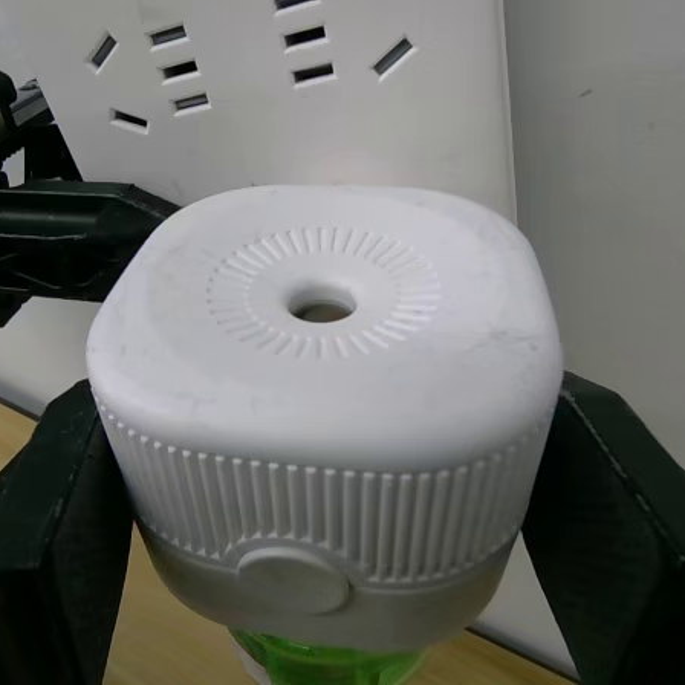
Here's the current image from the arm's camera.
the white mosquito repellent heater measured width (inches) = 2
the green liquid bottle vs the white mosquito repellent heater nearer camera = white mosquito repellent heater
